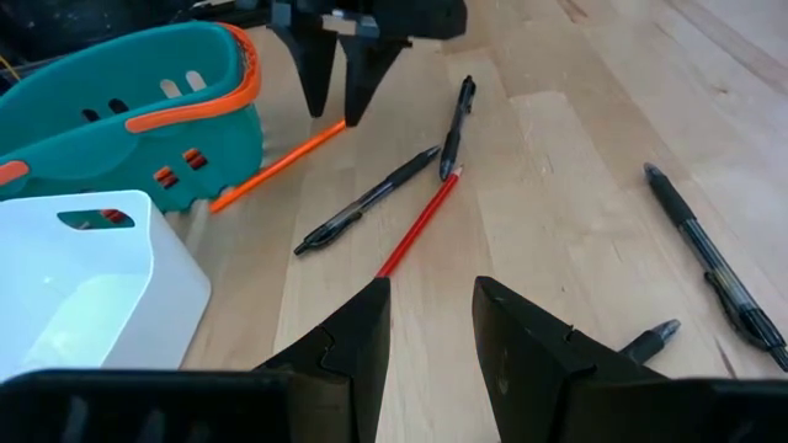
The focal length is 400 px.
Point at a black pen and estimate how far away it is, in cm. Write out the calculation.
Location: (333, 228)
Edges: (297, 254), (438, 151)
Apparent size = sqrt((438 - 297)^2 + (254 - 151)^2) = 175 px
Real size: about 13.9 cm
Distance = focal length * real size / apparent size = 400 * 13.9 / 175 = 31.8 cm
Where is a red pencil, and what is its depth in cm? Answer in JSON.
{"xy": [441, 195], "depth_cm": 29.6}
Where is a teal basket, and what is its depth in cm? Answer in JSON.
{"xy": [132, 117], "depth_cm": 26.0}
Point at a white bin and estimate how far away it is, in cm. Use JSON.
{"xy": [105, 293], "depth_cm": 29.5}
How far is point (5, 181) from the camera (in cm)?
25.2
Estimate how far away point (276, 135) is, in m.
0.40
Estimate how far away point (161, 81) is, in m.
0.40
